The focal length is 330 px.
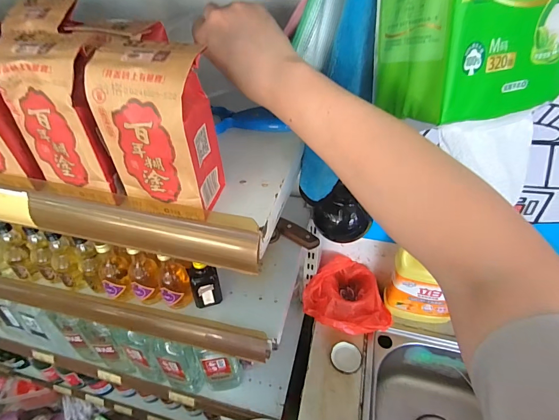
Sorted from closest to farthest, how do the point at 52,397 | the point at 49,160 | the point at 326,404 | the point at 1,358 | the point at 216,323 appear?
the point at 49,160 < the point at 216,323 < the point at 326,404 < the point at 1,358 < the point at 52,397

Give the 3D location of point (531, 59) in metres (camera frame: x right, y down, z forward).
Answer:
(0.213, -0.127, 0.276)

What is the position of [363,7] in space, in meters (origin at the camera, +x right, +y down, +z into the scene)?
(0.079, -0.190, 0.308)

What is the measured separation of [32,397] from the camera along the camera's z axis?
123.3cm

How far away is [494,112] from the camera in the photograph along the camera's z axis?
284mm

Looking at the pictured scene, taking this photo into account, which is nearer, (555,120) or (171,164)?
(171,164)

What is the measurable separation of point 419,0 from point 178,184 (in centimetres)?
23.4

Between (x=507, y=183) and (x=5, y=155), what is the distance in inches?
17.80

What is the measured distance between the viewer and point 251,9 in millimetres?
292

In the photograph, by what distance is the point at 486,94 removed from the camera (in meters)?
0.273

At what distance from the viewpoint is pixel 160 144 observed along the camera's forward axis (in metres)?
0.217

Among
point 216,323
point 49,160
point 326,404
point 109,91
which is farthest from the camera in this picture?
point 326,404

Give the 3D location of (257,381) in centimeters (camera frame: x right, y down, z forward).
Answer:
(-4.7, 37.4, 71.4)

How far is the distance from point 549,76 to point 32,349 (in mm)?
1073

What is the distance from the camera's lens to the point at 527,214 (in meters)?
0.569

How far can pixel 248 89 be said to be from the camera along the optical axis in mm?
292

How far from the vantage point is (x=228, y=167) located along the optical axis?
31.8cm

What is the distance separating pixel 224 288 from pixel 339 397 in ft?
1.178

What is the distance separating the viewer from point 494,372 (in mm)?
185

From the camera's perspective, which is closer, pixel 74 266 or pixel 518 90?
pixel 518 90

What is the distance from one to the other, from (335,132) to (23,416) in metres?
1.951

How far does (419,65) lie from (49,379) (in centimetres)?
131.1
